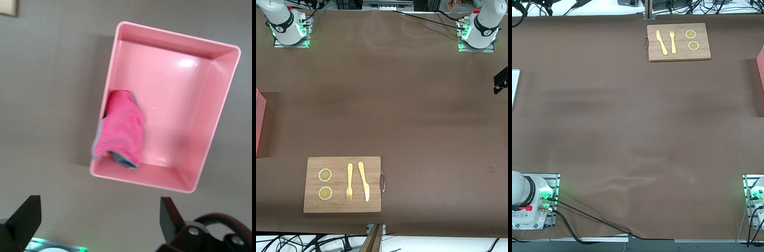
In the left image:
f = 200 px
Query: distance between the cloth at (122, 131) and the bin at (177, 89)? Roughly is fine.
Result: approx. 182 millimetres
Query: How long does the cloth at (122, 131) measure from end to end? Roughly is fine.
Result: approx. 187 millimetres
